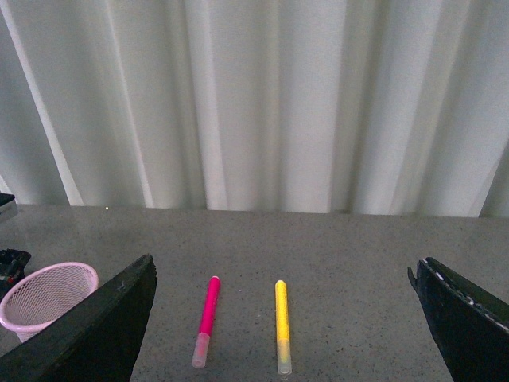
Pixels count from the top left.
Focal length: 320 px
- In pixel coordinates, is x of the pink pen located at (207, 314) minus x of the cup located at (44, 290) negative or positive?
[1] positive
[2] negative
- [1] positive
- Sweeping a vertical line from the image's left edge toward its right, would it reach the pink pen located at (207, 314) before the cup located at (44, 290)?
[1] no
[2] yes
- [1] no
